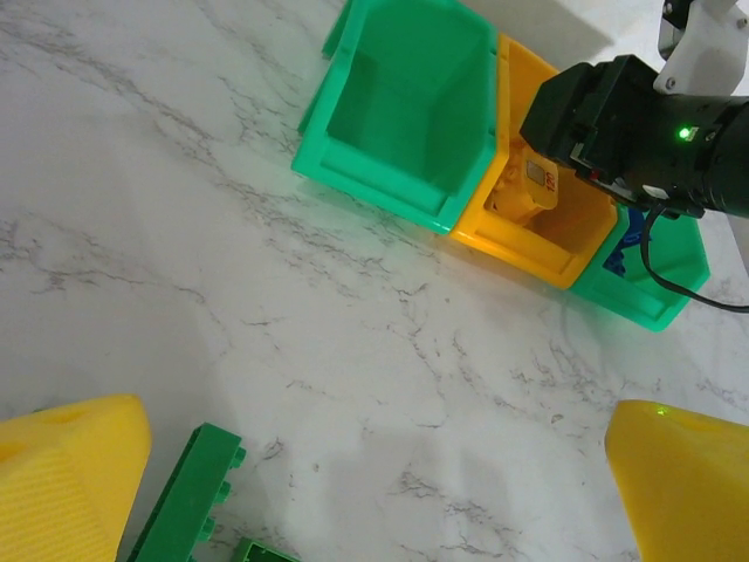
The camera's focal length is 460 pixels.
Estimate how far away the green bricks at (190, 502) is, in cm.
18.9
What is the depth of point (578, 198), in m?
0.39
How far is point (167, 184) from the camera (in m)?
0.27
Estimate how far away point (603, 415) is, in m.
0.38
